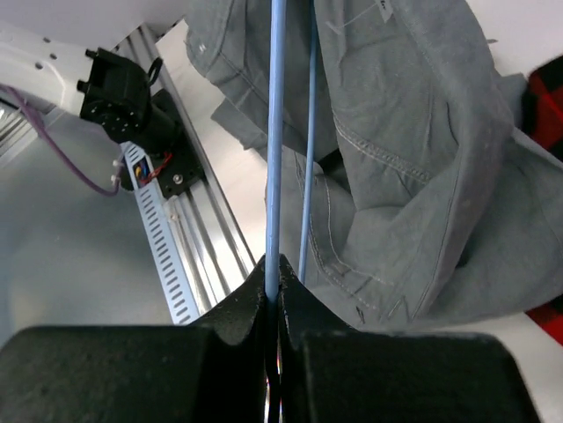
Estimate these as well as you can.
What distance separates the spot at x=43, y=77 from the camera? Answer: It's about 0.361 meters away.
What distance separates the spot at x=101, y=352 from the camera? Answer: It's about 0.032 meters away.
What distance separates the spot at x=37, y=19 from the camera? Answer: It's about 0.591 meters away.
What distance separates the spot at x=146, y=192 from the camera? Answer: It's about 0.517 meters away.
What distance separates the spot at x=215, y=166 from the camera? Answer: It's about 0.478 meters away.
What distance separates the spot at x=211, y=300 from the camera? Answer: It's about 0.412 meters away.
